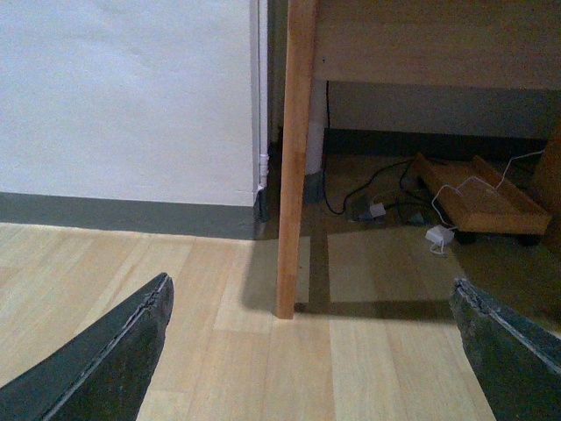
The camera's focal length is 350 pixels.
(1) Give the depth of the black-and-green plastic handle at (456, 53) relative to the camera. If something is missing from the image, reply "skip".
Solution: skip
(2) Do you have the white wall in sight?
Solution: yes
